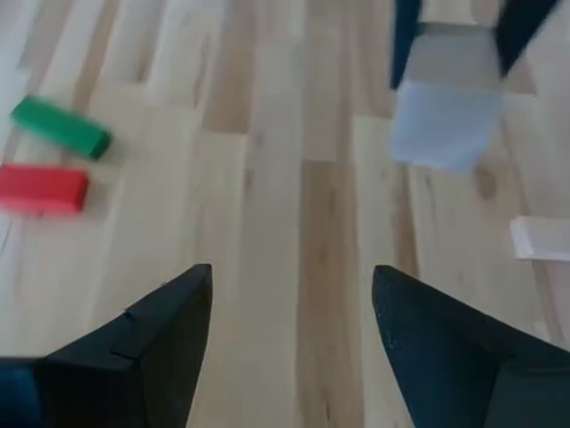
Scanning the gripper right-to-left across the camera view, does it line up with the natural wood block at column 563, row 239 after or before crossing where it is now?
before

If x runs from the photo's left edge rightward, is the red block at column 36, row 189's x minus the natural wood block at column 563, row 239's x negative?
yes

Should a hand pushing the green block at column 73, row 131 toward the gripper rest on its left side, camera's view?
yes

